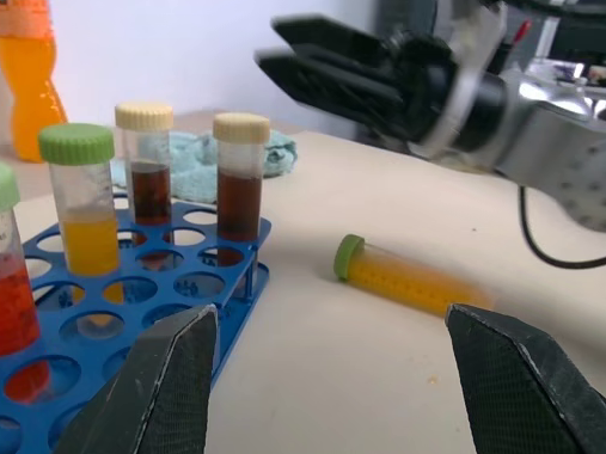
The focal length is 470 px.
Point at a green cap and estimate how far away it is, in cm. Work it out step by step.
Pixel: (68, 143)
Endpoints: (40, 144), (112, 144)
Size in pixels = 112 - 40 = 72 px
Actual size ≈ 3.2 cm
Distance = focal length × actual size / size in pixels = 470 × 3.2 / 72 = 20.9 cm
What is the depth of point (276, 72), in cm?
24.8
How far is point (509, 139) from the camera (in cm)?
27.6
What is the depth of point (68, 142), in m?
0.213
